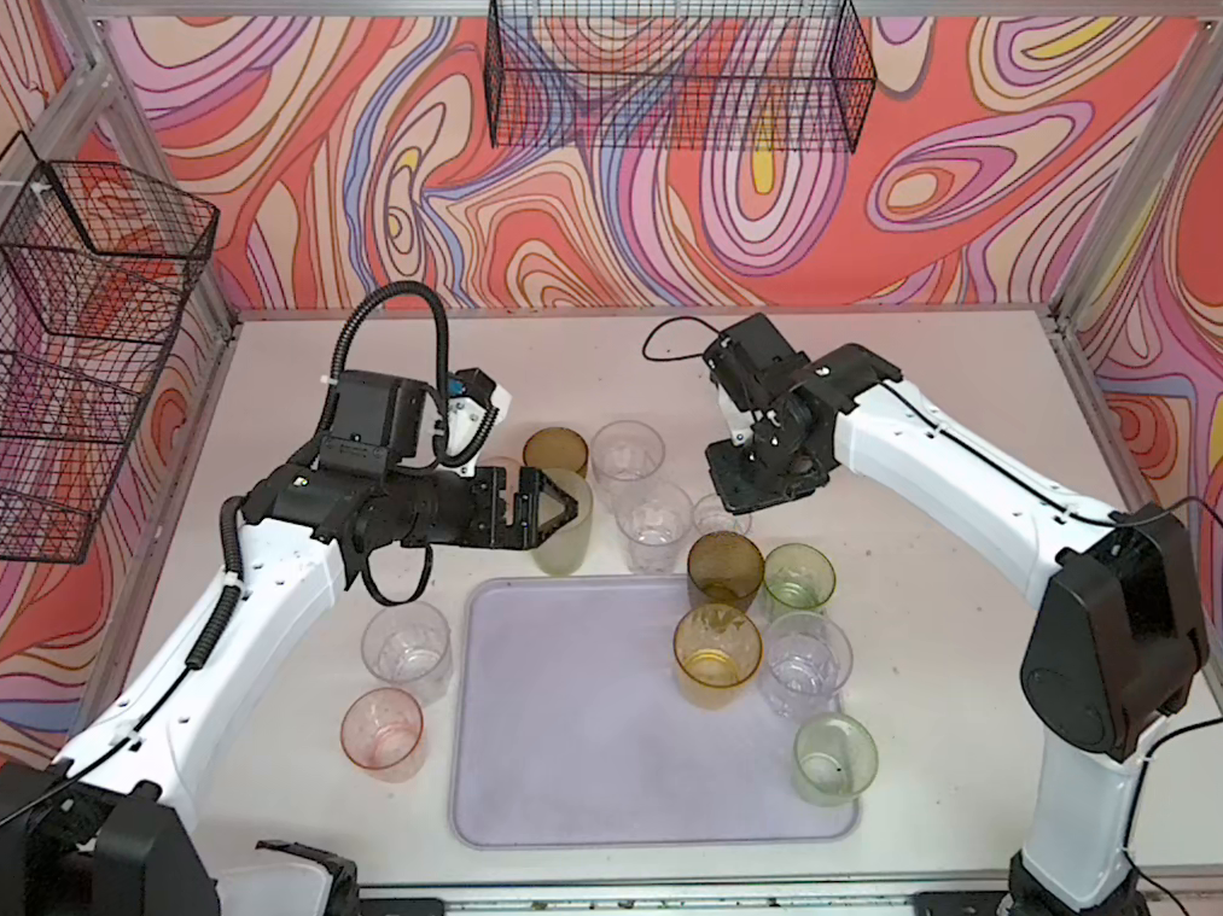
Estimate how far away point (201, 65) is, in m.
0.982
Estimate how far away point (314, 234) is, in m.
1.171
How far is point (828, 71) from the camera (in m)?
0.943
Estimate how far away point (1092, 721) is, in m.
0.510
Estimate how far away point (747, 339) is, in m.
0.717
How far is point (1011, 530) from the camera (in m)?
0.529
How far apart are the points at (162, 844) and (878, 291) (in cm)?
109.5
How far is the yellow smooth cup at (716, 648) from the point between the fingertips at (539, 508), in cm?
26.2
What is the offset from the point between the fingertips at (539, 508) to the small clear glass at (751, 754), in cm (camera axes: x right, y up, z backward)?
20.2, -24.6, -5.6
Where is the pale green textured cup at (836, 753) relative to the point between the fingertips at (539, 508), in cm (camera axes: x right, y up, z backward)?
28.1, -24.0, -4.4
